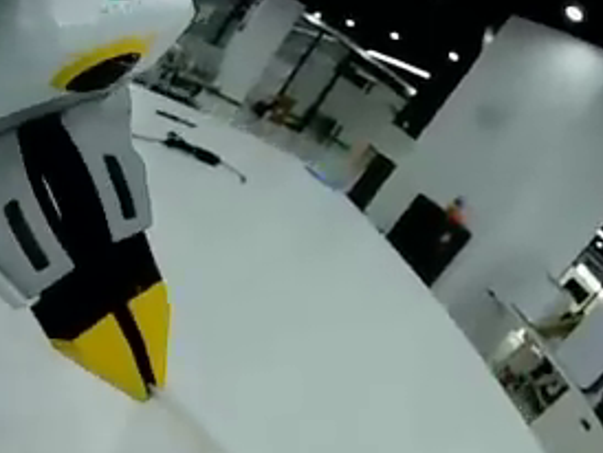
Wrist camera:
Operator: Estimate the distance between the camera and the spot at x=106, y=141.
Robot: 168mm
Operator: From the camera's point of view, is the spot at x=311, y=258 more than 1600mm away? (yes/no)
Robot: no
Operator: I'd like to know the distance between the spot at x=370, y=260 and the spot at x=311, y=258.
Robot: 307mm
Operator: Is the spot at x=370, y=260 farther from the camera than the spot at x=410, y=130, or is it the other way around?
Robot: the spot at x=410, y=130
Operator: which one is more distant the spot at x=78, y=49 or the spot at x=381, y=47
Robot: the spot at x=381, y=47
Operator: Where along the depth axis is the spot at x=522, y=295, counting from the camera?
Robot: 2390mm
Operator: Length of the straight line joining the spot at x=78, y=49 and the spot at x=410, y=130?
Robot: 3208mm
